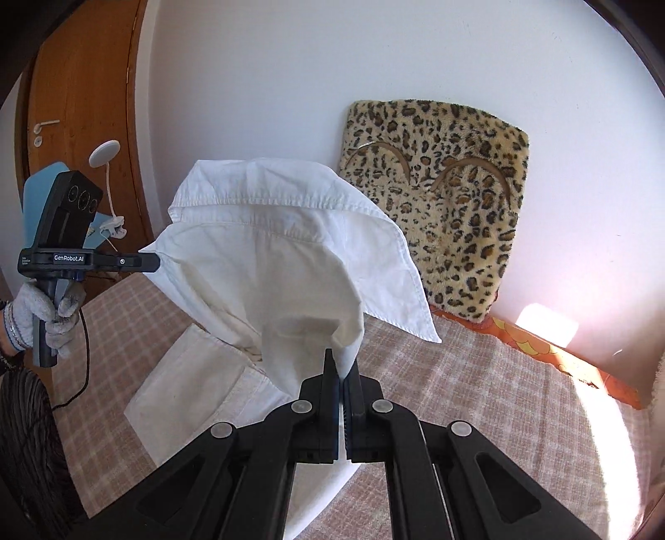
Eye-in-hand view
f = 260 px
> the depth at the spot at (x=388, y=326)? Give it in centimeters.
37.3
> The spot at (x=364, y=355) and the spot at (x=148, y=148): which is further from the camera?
spot at (x=148, y=148)
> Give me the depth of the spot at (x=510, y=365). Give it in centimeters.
29.9
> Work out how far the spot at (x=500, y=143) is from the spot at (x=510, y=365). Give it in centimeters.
33.4
